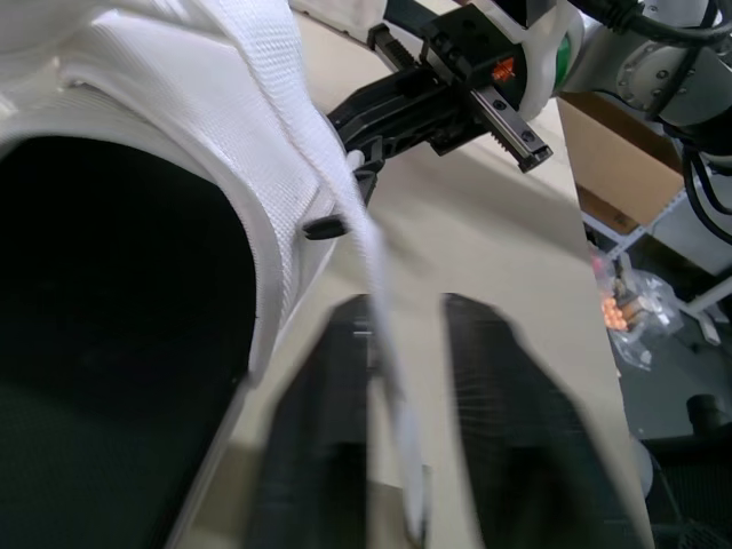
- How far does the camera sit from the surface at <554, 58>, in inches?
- 8.2 inches
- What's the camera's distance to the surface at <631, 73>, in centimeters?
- 24.0 centimeters
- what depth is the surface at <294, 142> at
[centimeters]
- 8.7 centimeters
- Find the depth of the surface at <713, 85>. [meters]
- 0.234 meters
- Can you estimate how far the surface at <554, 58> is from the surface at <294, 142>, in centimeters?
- 17.6 centimeters
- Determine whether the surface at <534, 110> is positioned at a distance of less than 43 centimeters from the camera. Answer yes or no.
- yes
